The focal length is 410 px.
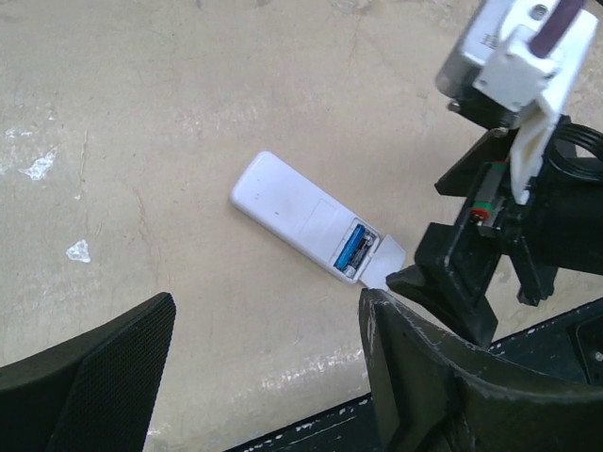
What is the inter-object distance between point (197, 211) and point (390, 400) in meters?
0.254

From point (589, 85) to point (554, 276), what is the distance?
0.384 meters

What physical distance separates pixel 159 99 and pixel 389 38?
234 millimetres

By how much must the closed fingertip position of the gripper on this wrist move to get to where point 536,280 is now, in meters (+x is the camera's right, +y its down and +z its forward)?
(0.131, 0.002, 0.060)

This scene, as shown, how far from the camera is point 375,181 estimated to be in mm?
383

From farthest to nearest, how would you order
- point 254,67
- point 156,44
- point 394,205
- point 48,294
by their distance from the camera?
point 394,205
point 254,67
point 156,44
point 48,294

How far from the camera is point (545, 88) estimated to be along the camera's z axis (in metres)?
0.143

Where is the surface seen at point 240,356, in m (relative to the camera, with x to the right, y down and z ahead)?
(-0.050, 0.106, 0.327)

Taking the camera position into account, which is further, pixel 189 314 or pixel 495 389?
pixel 189 314

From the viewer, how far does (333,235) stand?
344 millimetres

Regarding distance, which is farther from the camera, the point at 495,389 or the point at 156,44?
the point at 156,44

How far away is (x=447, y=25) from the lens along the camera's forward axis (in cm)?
43.0

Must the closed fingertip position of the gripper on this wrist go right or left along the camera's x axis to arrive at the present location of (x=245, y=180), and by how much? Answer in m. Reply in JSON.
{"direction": "left", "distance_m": 0.035}

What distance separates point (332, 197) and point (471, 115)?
191 mm

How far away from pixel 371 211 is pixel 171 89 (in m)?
0.205

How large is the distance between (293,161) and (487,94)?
222 mm

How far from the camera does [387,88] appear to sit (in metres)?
0.399

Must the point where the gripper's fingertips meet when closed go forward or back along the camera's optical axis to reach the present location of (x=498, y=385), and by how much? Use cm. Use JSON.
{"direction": "back", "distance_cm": 8.2}

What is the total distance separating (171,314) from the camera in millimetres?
134

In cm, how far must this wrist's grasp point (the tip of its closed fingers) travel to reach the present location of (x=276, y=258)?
19.8

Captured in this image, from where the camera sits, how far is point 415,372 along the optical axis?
0.089 metres

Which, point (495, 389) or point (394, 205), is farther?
point (394, 205)

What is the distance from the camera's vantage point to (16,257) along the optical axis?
287mm

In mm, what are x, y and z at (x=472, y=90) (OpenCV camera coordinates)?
(65, -52, 155)

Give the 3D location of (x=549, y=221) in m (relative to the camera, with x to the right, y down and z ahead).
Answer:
(0.117, -0.002, 0.192)

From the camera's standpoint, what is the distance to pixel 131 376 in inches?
3.91

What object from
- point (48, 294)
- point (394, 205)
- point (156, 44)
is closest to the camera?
point (48, 294)
